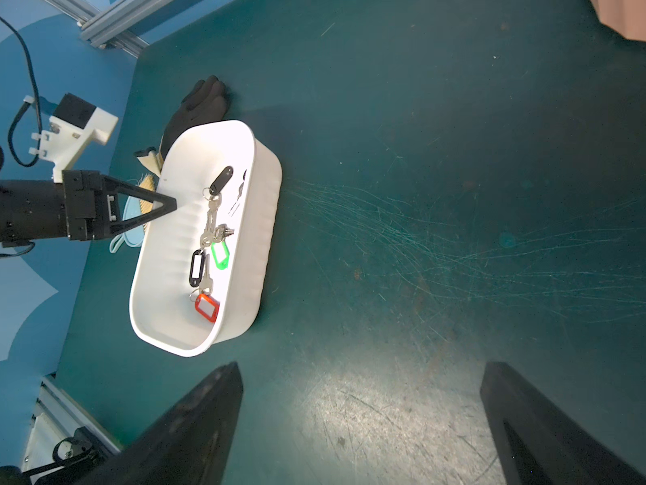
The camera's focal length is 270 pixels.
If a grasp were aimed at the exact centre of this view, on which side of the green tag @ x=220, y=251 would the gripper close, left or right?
Right

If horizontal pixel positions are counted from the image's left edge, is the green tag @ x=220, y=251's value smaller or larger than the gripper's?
Smaller

